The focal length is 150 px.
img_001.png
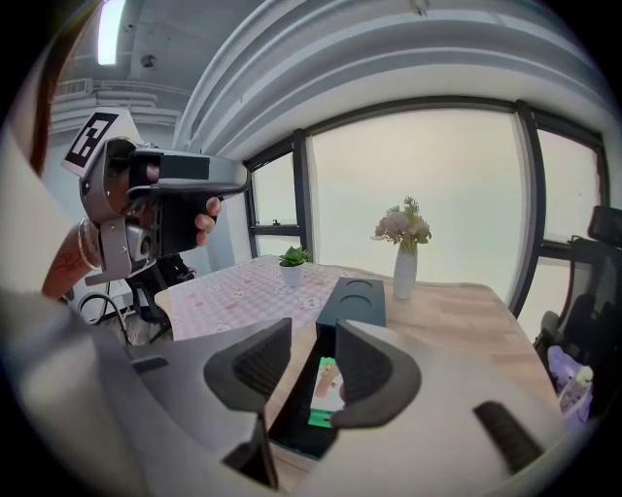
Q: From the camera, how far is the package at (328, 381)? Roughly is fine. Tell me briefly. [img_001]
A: About 20cm.
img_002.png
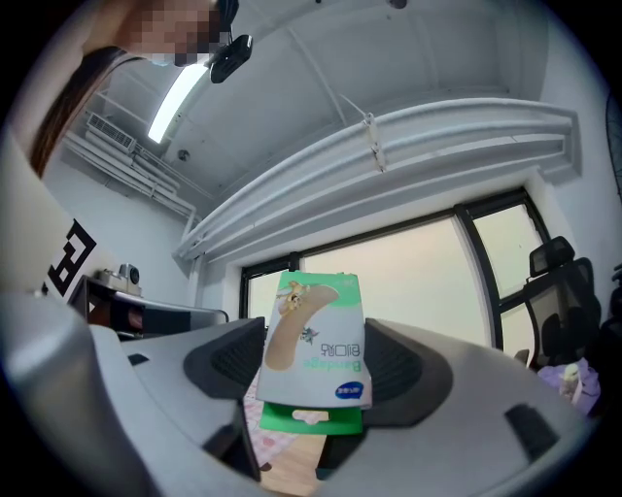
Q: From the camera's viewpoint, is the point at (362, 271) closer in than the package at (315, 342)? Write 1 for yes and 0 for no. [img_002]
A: 0
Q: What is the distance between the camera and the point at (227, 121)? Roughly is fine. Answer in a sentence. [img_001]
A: It's 102cm away.
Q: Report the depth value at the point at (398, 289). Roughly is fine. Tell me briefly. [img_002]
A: 109cm or so.
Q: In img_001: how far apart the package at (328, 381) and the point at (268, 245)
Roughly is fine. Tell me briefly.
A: approx 164cm
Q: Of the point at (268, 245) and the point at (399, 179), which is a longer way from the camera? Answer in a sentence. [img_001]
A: That's the point at (268, 245).
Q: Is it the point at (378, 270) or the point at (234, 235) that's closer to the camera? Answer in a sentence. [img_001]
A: The point at (378, 270) is in front.
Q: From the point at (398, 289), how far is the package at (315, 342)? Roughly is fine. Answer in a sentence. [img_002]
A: My estimate is 126cm.
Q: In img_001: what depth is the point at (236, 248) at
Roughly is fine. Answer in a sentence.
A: That's 169cm.
